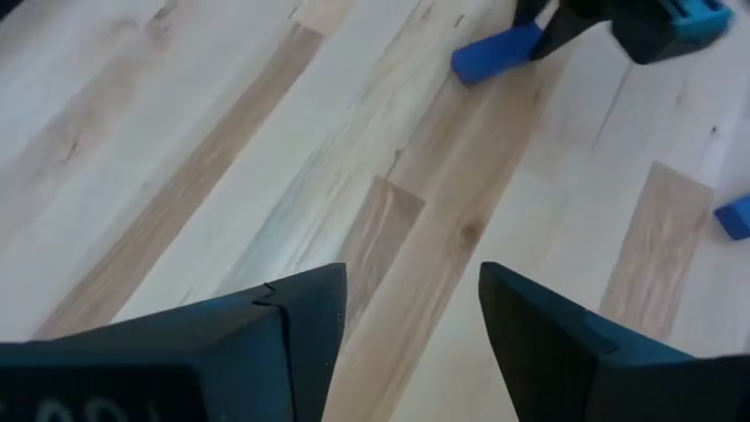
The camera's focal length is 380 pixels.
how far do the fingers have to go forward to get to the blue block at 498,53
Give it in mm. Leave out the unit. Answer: 219
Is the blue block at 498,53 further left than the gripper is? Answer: no
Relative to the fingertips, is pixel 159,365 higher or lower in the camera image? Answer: lower
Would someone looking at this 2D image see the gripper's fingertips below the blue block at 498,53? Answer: yes
